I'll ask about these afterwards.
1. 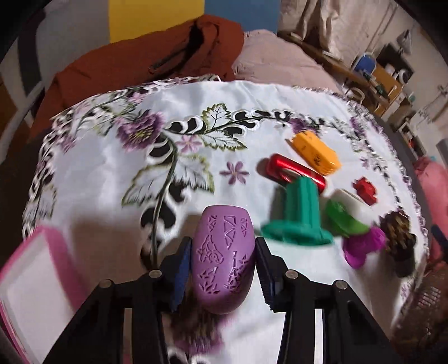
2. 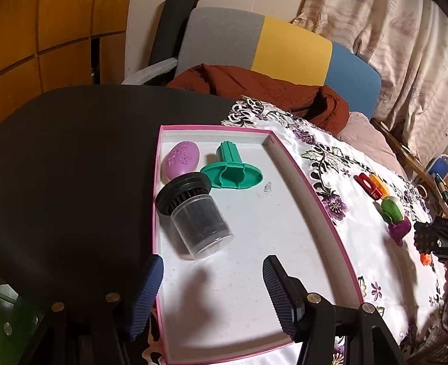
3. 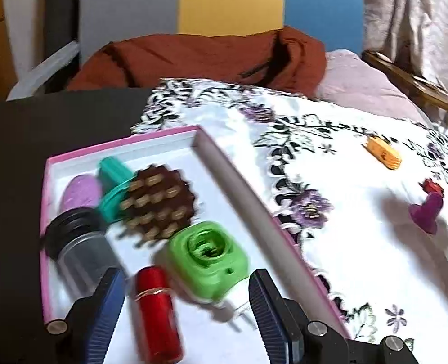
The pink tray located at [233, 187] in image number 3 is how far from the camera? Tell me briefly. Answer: Roughly 28.7 cm.
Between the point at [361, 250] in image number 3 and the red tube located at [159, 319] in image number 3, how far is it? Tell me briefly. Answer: Estimated: 21.4 cm.
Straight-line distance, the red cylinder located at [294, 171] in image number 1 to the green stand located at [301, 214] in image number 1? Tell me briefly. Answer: Just about 5.5 cm.
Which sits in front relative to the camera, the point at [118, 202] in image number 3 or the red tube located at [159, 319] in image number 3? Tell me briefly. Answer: The red tube located at [159, 319] in image number 3 is closest.
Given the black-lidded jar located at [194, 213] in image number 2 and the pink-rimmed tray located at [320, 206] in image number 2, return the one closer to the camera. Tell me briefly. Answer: Pretty sure it's the black-lidded jar.
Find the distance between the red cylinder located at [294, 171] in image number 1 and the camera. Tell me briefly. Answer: Roughly 16.6 cm.
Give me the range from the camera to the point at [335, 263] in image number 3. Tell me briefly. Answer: Looks like 24.2 cm.
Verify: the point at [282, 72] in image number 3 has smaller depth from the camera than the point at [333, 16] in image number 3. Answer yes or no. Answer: yes
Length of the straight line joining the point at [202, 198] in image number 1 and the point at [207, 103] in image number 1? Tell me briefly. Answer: My estimate is 14.6 cm.
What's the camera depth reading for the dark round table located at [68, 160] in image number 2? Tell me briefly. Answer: About 23.8 cm from the camera.
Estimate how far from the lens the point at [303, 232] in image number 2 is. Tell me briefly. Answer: It's 22.7 cm away.
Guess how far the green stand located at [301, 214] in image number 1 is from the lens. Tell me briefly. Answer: The depth is 13.2 cm.
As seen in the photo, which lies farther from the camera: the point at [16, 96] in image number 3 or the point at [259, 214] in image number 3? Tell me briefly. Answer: the point at [16, 96] in image number 3
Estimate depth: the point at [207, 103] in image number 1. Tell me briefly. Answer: Roughly 21.7 cm from the viewpoint.
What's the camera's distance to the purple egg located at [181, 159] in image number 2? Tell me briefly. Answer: About 23.9 cm from the camera.
